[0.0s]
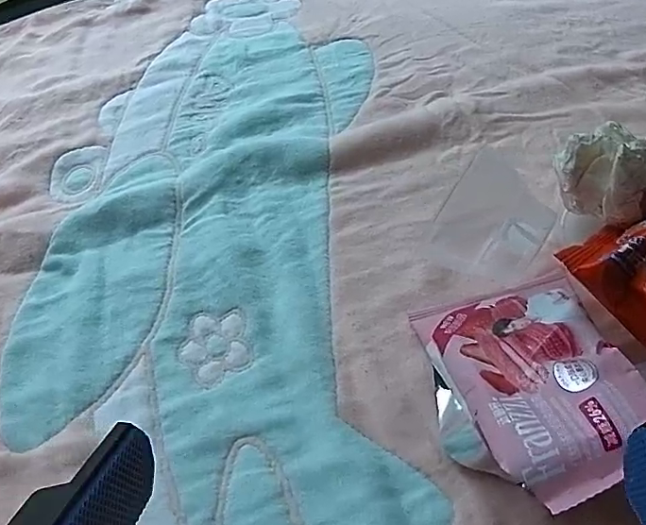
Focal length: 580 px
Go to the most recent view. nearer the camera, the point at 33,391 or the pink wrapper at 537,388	The pink wrapper at 537,388
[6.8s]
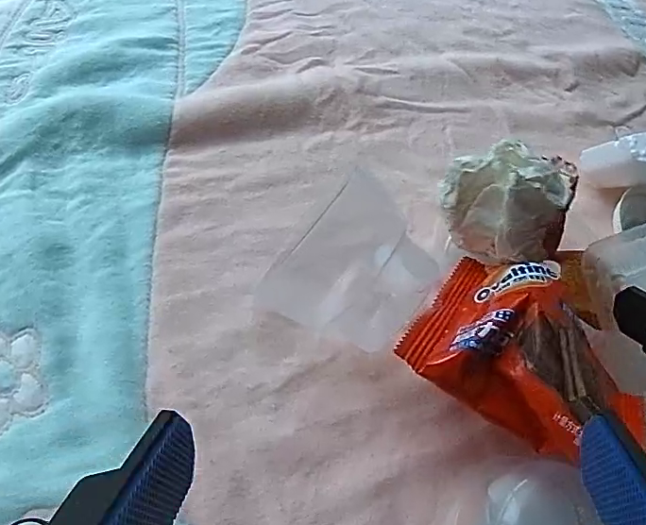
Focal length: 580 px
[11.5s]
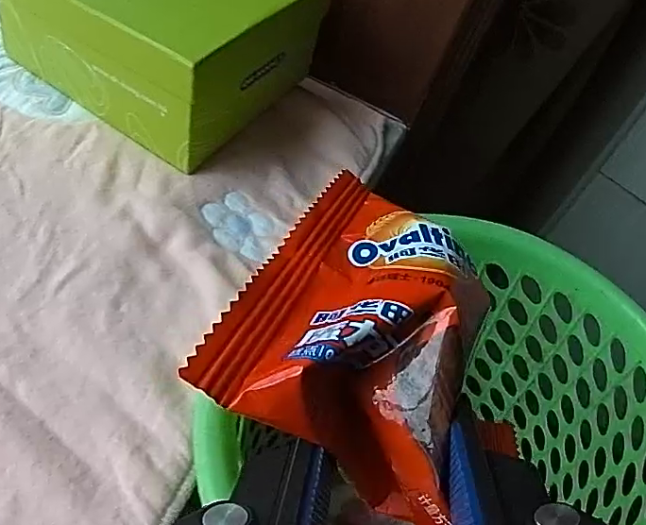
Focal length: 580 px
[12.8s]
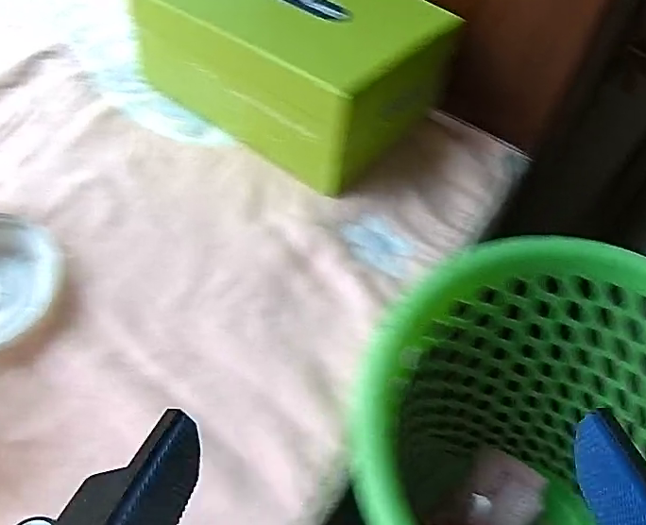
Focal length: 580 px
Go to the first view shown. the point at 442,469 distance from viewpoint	8.6 inches
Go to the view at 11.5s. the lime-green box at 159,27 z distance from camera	11.5 inches
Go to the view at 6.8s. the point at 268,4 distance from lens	13.4 inches
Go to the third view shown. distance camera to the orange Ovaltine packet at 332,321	4.4 inches
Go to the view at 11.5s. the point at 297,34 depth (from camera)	14.3 inches
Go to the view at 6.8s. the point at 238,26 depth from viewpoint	12.7 inches
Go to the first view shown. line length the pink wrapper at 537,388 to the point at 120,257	8.8 inches
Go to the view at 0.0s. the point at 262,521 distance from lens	8.3 inches
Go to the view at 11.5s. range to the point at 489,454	3.7 inches
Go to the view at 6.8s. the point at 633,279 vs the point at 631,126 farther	The point at 631,126
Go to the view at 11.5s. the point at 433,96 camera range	16.8 inches
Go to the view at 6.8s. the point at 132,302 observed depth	8.4 inches
